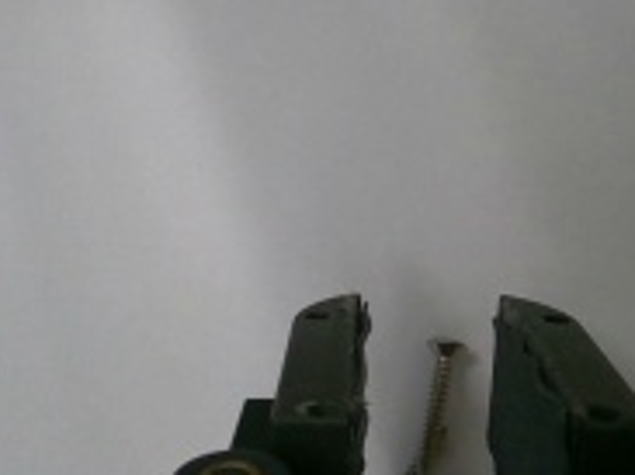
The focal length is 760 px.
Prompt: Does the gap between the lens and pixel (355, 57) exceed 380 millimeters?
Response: no

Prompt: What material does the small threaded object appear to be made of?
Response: Metal

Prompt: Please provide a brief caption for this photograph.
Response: Robot gripper above a pale surface

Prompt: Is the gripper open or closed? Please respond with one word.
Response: Open

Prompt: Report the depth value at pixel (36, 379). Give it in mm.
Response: 148 millimeters

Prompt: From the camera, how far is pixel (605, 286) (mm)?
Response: 137 millimeters

